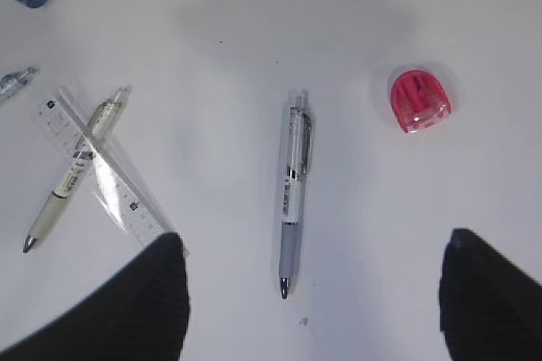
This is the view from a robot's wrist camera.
Panning a tight window horizontally from the red sharpener at column 420, row 101 toward the pen at column 106, row 115: is that a pan to the right or left?
(A) right
(B) left

B

Gripper shoves the red sharpener at column 420, row 101 sideways, camera view: which way does it go, right or left?
(A) left
(B) right

B

